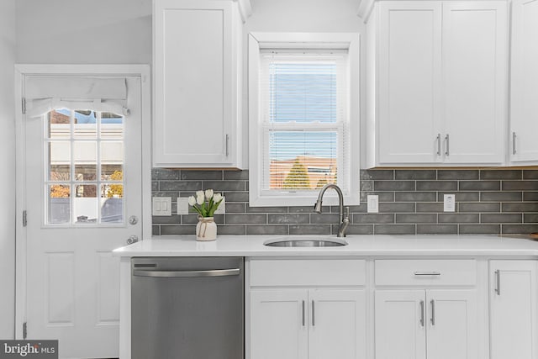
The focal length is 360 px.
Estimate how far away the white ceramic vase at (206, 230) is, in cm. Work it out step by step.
Endpoints: (206, 217), (206, 241)
Real size ≈ 15.3 cm
Size in the image = 241 − 217 = 24 px
Depth = focal length × real size / size in the image = 360 × 15.3 / 24 = 229.5 cm
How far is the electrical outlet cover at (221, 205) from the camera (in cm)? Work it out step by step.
Endpoints: (224, 197), (215, 214)
Real size ≈ 13.7 cm
Size in the image = √((224 − 215)² + (214 − 197)²) = 19 px
Depth = focal length × real size / size in the image = 360 × 13.7 / 19 = 259.6 cm
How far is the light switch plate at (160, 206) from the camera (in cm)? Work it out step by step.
Endpoints: (152, 206), (171, 206)
Real size ≈ 13.9 cm
Size in the image = 171 − 152 = 19 px
Depth = focal length × real size / size in the image = 360 × 13.9 / 19 = 263.4 cm
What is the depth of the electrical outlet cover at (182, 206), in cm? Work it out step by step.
Endpoints: (182, 197), (182, 215)
Real size ≈ 12.7 cm
Size in the image = 215 − 197 = 18 px
Depth = focal length × real size / size in the image = 360 × 12.7 / 18 = 254.0 cm
